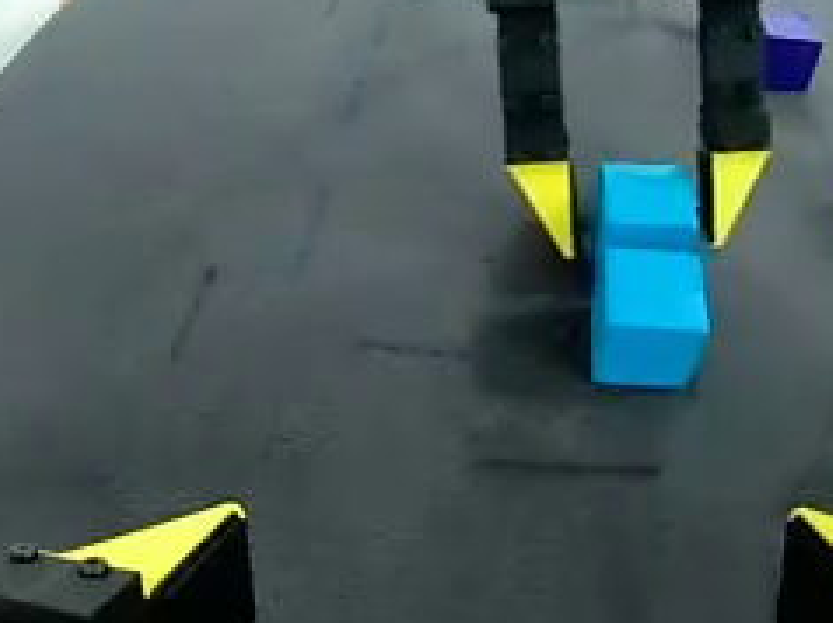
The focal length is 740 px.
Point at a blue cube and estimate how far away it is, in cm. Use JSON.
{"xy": [645, 323], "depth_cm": 20.3}
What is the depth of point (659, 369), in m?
0.215
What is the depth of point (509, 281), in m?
0.249
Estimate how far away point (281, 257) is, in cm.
25.1
